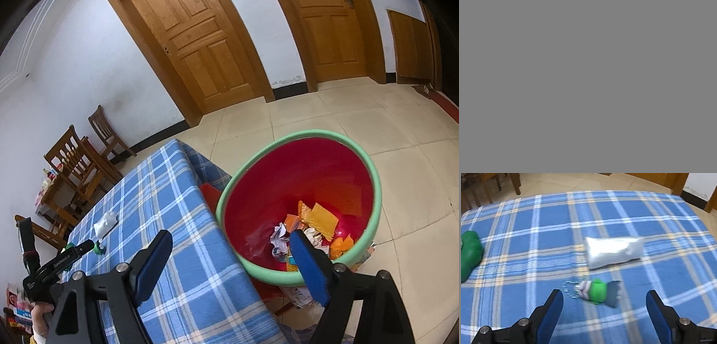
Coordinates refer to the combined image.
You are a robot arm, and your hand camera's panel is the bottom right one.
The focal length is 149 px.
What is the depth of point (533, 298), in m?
0.149
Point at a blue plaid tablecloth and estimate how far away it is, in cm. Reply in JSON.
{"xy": [516, 228], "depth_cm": 21.2}
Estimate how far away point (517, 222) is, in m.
0.221
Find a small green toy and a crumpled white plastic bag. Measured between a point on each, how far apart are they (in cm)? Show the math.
Small green toy: pixel (596, 291), depth ≈ 14.6 cm
Crumpled white plastic bag: pixel (614, 253), depth ≈ 17.2 cm
Difference across the image ≈ 4.3 cm
Depth difference = 17.2 − 14.6 = 2.6 cm
Total distance = √(difference across the image² + depth difference²) = √(4.3² + 2.6²) = 5.0 cm
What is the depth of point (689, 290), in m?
0.174
